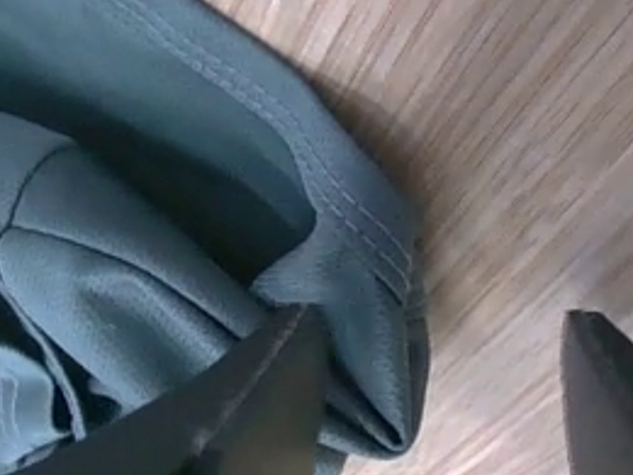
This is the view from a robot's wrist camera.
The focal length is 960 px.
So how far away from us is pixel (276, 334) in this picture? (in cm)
Roughly 12.8 cm
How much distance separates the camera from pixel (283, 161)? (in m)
Roughly 0.171 m
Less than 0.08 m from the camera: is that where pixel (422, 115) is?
No
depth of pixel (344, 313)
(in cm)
Roughly 15.8 cm
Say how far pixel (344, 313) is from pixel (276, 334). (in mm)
Roughly 32 mm
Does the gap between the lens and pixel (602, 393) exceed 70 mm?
Yes
